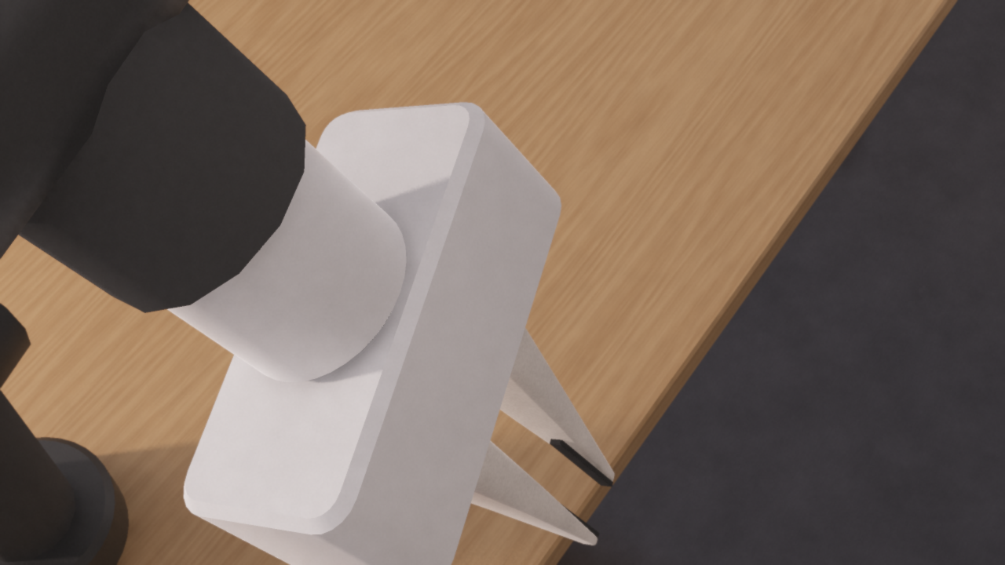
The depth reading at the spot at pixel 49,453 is 743 mm.
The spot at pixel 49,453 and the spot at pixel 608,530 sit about 949 mm from each other.
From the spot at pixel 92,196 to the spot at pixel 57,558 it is 518 mm.
